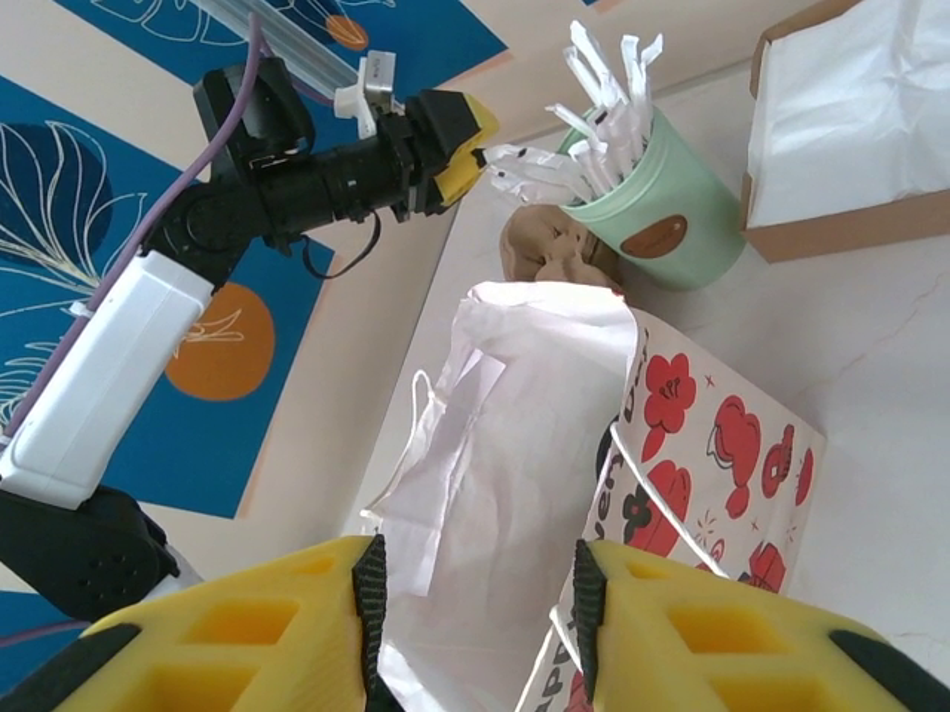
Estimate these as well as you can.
The distance separating the cardboard box @ 922,215 from the fingertips is 0.443m.
